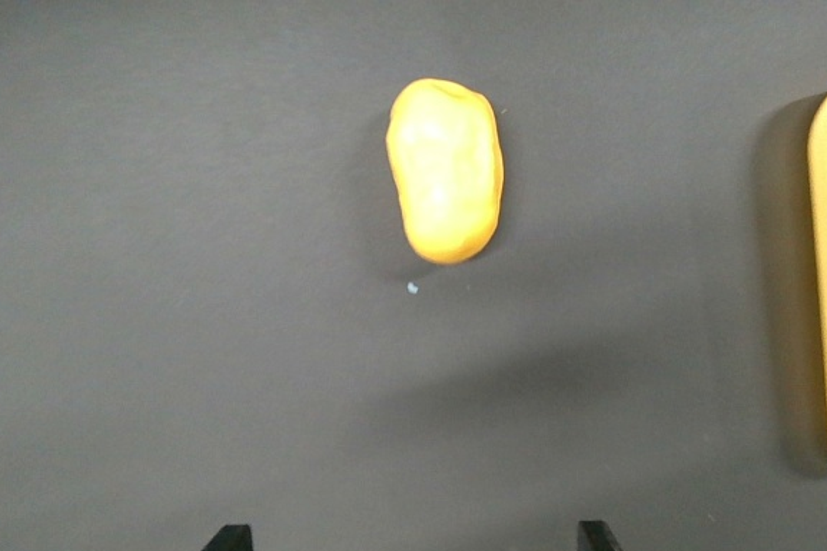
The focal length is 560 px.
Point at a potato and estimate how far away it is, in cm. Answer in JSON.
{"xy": [445, 171], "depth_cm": 27.9}
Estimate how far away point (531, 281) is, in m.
0.340
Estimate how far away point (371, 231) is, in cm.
32.4
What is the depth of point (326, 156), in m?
0.311
